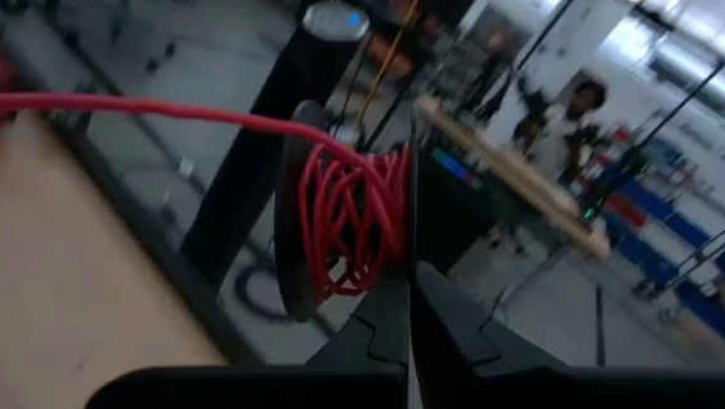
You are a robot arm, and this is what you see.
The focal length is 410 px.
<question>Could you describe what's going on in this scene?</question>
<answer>A dark gripper is holding a black spool loosely wound with red cord, and a strand of the cord stretches off to the left. Behind it is a tilted, blurry view of a workshop-like room with tables, equipment and a person in a light top. Blue and red shapes line the right side of the room.</answer>
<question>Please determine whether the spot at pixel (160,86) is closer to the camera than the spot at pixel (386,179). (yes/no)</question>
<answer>no</answer>
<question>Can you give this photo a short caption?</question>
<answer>Gripper holding a spool of red cord</answer>
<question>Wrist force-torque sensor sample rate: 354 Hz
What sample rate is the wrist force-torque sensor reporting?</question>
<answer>354 Hz</answer>
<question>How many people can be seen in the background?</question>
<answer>One person</answer>
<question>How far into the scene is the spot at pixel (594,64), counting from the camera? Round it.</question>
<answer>Maybe 3.4 meters.</answer>
